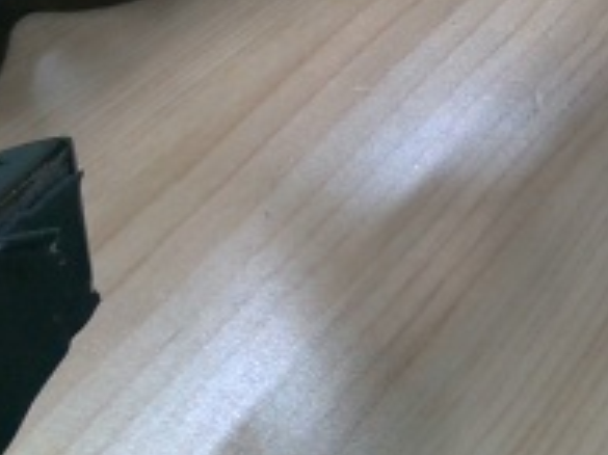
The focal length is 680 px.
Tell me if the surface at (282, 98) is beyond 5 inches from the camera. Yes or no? yes
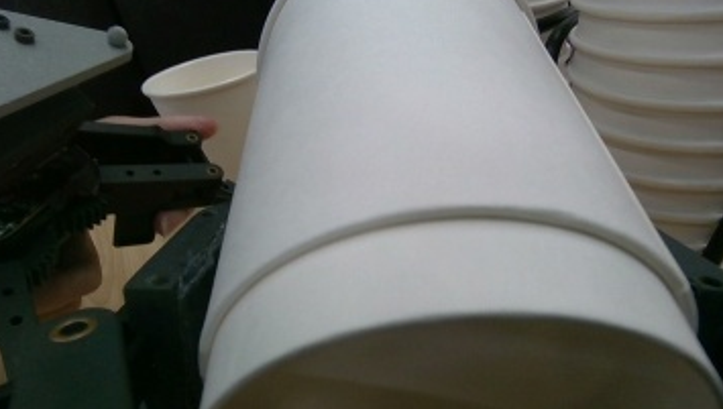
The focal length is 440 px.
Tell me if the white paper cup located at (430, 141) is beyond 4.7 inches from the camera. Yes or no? no
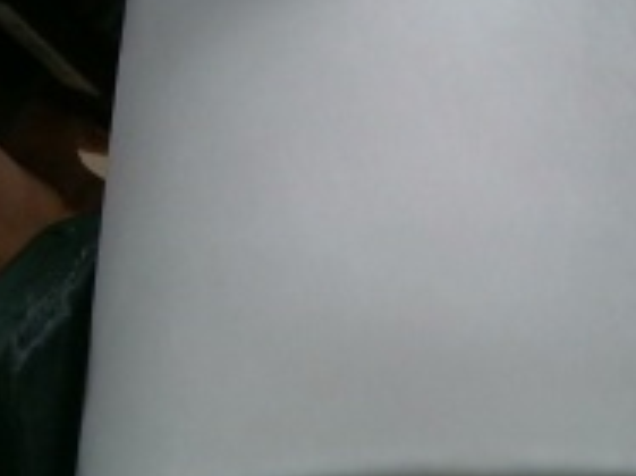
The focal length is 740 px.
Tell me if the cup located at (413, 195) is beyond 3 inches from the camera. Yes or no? no
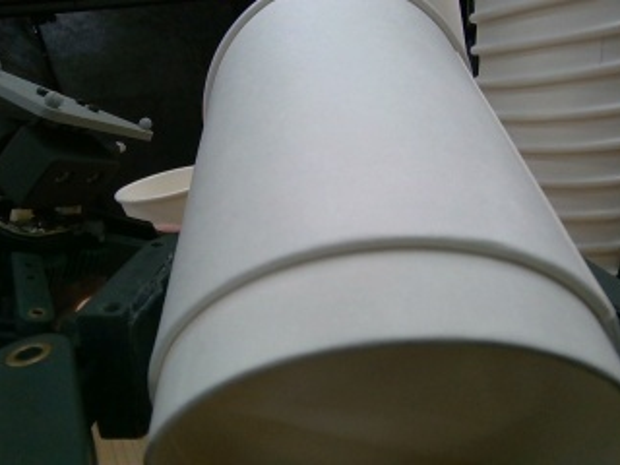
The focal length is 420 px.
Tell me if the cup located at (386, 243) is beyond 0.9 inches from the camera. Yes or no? yes
